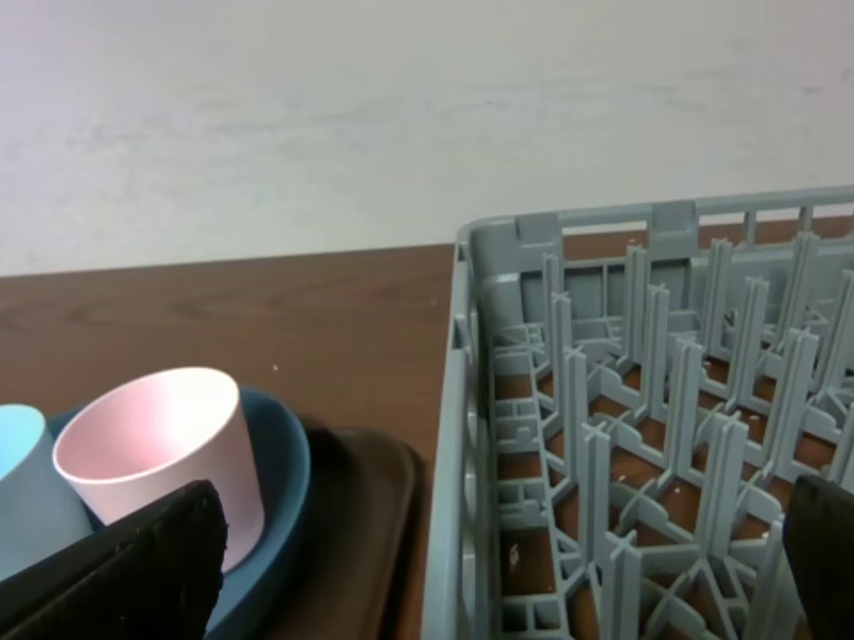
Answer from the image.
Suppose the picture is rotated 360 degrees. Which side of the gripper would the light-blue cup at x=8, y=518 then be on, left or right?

Left.

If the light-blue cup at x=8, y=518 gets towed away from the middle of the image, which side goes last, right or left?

Right.

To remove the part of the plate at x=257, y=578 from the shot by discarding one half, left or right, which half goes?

Left.

